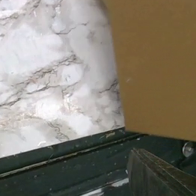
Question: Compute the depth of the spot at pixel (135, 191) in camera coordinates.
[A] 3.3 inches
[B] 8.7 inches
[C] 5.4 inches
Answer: C

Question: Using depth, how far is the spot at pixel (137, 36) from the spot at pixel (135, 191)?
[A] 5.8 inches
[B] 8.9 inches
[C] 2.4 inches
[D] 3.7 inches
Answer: B

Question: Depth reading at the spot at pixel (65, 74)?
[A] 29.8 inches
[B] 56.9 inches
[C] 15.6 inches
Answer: C

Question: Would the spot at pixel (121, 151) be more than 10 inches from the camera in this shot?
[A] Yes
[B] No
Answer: A

